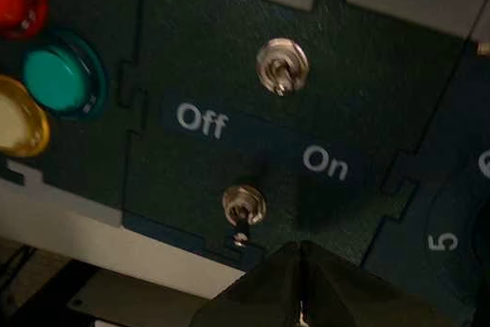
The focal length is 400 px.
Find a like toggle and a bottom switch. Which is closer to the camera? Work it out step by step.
Like toggle: at (281, 64), depth ≈ 12.4 cm
Bottom switch: at (244, 206), depth ≈ 14.7 cm
Depths: 12.4 < 14.7
Answer: like toggle
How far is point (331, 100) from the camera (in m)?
0.126
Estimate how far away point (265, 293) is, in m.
0.095
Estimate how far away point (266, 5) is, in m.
0.118
